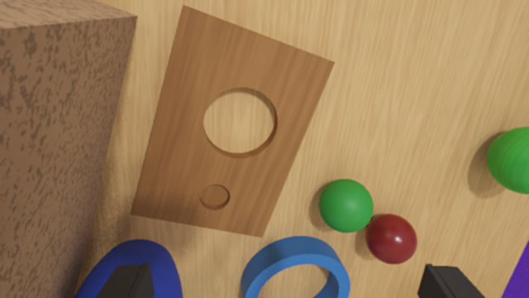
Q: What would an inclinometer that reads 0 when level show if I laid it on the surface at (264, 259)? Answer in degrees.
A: 90
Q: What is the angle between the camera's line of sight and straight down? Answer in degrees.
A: 26
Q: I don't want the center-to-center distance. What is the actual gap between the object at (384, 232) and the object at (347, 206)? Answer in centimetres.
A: 1.8
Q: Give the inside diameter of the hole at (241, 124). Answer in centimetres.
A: 5.3
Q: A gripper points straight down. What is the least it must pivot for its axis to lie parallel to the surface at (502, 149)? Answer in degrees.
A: 6
